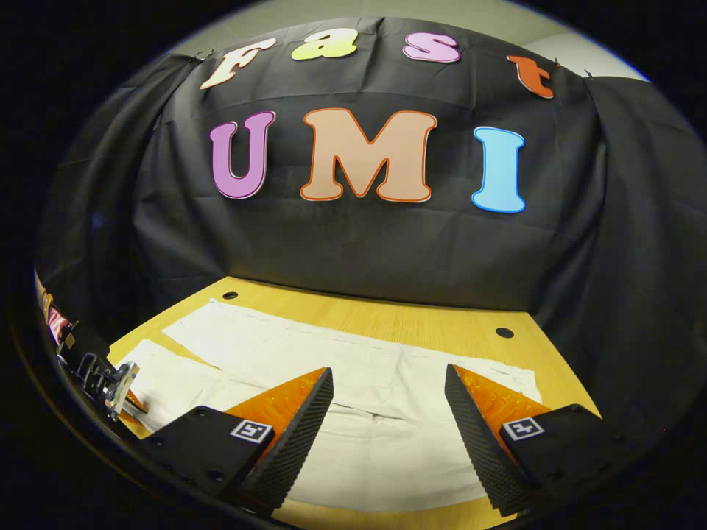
The spot at <272, 238>: less than 30 centimetres from camera?
A. No B. Yes
A. No
depth of the spot at <247, 351>
A. 65.5 centimetres B. 41.7 centimetres
B. 41.7 centimetres
Where along the depth axis is the spot at <466, 358>, counting from the camera?
A. 41.6 centimetres B. 24.1 centimetres
A. 41.6 centimetres
